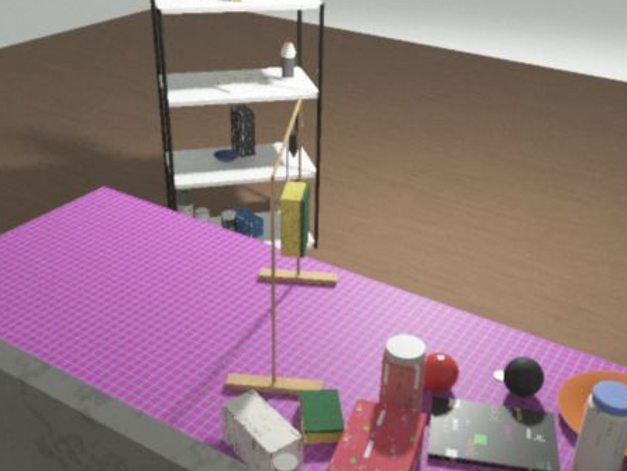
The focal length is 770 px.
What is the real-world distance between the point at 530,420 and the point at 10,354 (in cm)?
91.8

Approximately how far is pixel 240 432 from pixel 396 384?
0.24 meters

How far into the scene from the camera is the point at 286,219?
4.051ft

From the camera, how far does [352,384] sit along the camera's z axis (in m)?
1.29

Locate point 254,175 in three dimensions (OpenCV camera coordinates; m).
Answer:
(-0.218, -0.220, 2.851)

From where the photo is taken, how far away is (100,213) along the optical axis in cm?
181.4

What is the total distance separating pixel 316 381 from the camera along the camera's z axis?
1.27 m

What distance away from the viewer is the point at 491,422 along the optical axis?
1.20 m

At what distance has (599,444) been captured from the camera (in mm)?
1054

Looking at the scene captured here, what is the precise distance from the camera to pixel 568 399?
1.25m

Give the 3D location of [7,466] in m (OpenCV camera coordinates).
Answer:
(-0.214, 0.161, 0.533)

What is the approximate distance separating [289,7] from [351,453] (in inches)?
72.80

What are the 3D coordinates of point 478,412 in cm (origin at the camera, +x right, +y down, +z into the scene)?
(26.4, 28.3, 121.7)

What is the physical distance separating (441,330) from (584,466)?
40.5cm

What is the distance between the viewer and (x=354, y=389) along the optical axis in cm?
127.6

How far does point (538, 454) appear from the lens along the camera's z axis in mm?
1137
